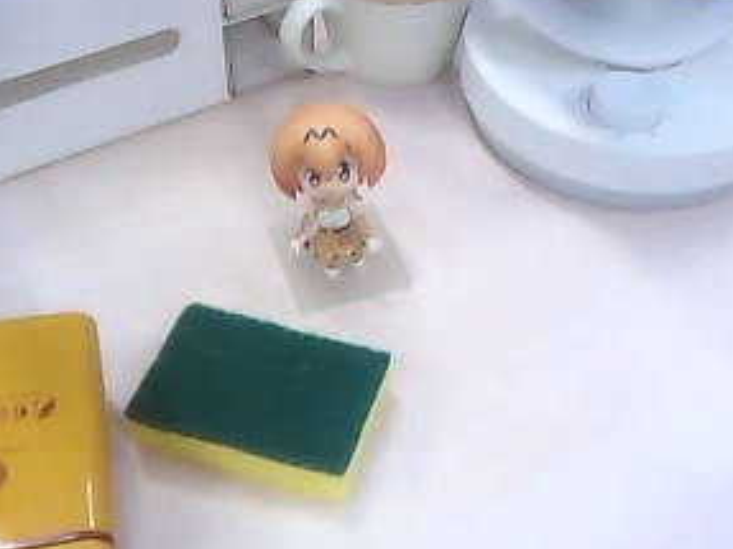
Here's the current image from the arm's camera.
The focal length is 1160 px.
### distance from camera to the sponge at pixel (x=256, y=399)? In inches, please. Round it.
21 inches

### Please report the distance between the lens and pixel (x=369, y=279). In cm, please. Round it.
62 centimetres

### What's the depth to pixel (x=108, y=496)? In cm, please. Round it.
47 centimetres

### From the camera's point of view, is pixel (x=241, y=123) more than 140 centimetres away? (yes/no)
no

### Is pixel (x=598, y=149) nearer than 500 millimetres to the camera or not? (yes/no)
no

